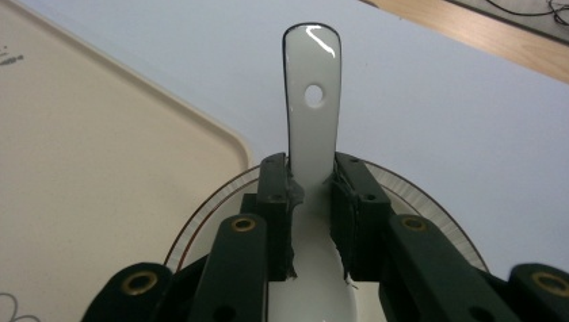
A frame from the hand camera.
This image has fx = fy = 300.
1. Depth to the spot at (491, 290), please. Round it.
5 cm.
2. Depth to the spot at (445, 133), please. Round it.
25 cm.
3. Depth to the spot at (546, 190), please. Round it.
22 cm.
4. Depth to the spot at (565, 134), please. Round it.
25 cm.
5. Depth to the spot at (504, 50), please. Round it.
32 cm.
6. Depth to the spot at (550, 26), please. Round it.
130 cm.
